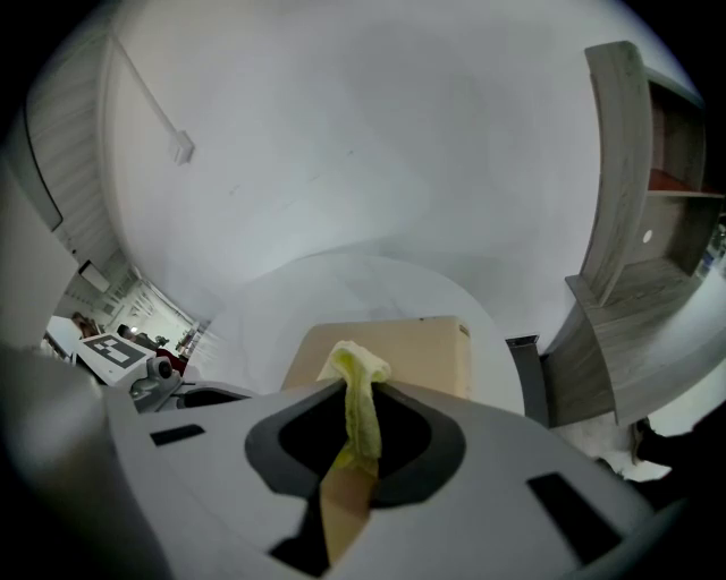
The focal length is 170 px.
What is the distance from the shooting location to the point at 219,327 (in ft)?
1.94

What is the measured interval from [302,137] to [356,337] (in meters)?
0.43

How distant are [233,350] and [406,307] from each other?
0.46 meters

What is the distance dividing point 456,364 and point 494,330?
0.07m

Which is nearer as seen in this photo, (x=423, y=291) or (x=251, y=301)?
(x=423, y=291)

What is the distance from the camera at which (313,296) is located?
334 millimetres

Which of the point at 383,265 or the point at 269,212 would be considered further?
the point at 269,212

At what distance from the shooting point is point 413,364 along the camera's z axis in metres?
0.11

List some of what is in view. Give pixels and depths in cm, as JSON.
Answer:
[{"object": "cloth", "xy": [354, 381], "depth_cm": 9.0}]

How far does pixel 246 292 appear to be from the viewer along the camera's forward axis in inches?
26.40

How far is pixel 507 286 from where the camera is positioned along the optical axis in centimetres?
44.0

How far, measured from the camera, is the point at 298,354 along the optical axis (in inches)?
6.62

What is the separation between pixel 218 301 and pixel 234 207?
0.98 metres

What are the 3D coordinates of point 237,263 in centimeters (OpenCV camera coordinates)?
(-56.4, -13.3, 67.3)

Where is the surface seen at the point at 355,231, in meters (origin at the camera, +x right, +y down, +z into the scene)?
(-0.016, -0.164, 0.445)

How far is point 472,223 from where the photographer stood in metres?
0.35

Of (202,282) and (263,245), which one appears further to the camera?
(202,282)

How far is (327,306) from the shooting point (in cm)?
28.6
